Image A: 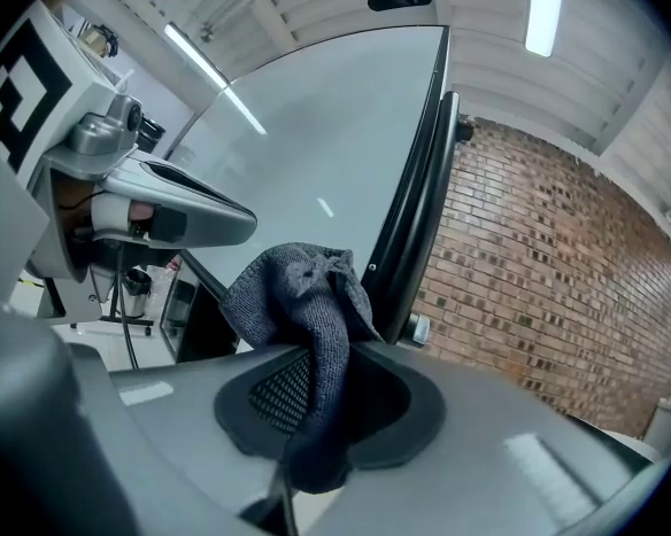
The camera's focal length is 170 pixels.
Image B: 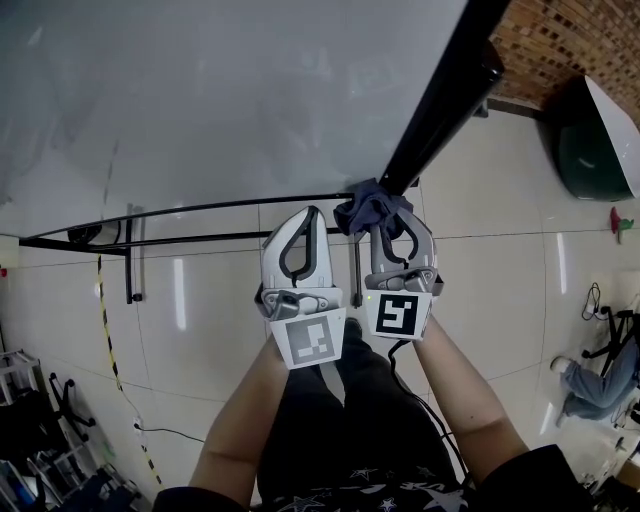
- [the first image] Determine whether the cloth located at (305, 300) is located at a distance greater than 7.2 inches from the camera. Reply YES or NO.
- NO
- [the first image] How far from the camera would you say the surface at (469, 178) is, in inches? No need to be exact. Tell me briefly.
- 30 inches.
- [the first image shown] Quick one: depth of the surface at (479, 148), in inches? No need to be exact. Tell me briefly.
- Maybe 30 inches.
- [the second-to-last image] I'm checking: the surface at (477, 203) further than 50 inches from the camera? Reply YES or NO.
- NO
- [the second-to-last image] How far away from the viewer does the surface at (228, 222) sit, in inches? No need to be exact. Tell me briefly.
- Close to 4 inches.
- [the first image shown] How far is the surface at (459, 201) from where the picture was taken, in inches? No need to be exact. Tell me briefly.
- 31 inches from the camera.
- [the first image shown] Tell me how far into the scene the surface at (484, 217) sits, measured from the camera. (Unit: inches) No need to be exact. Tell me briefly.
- 28 inches from the camera.
